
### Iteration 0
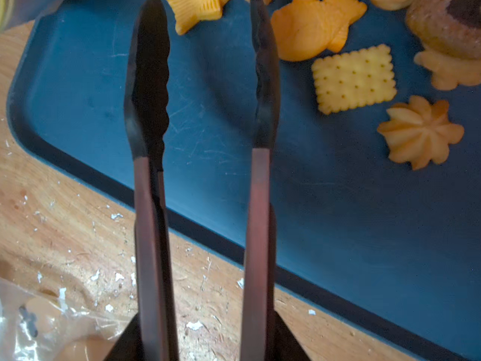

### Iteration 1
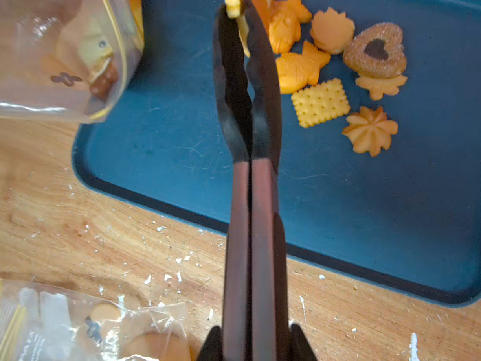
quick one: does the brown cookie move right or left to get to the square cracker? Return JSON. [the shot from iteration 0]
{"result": "left"}
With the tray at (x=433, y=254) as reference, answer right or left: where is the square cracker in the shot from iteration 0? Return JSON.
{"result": "left"}
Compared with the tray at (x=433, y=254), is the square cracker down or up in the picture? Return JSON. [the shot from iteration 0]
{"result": "up"}
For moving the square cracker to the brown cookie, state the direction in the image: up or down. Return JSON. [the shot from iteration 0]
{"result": "up"}
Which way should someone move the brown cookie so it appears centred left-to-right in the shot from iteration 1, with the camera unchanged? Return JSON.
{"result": "left"}
